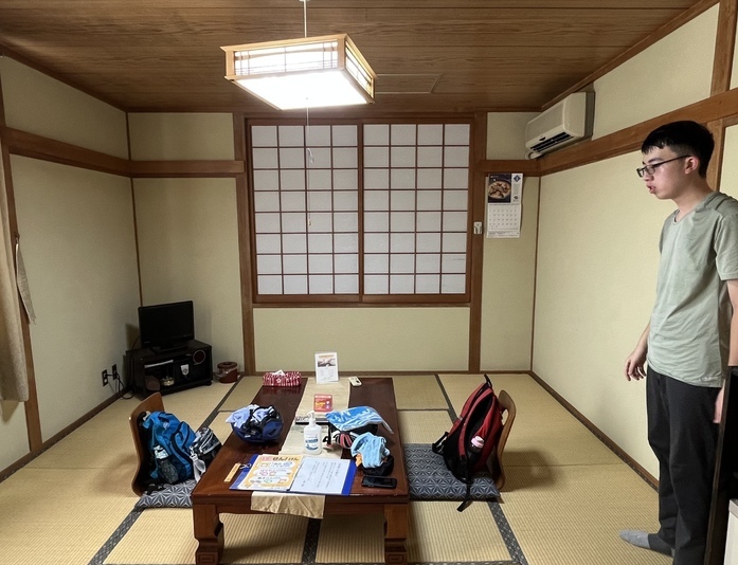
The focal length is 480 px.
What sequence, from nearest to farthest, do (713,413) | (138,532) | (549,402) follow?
(713,413)
(138,532)
(549,402)

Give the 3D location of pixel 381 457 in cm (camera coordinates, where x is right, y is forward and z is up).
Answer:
(5, 219, -81)

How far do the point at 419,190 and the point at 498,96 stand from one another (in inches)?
40.5

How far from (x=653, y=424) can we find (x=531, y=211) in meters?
2.83

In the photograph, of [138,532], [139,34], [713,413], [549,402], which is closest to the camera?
[713,413]

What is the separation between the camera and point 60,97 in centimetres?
335

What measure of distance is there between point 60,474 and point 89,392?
3.14 feet

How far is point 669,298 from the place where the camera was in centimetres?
181

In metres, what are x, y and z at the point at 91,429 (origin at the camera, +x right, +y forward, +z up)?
(-1.98, 3.34, -1.05)

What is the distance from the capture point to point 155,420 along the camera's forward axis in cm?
255

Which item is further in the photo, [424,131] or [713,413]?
[424,131]

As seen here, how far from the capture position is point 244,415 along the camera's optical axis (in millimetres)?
2507

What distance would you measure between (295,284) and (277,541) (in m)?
2.77

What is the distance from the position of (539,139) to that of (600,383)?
1.97 meters

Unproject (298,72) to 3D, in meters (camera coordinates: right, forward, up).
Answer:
(-0.27, 1.84, 0.79)

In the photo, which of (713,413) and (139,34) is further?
(139,34)

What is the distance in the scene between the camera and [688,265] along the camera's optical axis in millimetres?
1732

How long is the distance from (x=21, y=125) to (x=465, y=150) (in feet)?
11.2

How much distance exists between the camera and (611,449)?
10.0ft

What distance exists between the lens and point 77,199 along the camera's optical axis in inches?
139

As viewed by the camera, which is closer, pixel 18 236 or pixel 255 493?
pixel 255 493

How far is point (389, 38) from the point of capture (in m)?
2.75

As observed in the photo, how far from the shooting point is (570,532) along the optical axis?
2.22m
